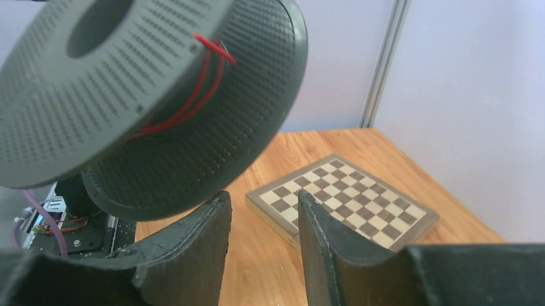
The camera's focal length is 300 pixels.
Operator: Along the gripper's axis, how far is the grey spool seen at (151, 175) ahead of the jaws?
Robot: 2.4 centimetres
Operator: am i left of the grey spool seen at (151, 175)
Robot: nope
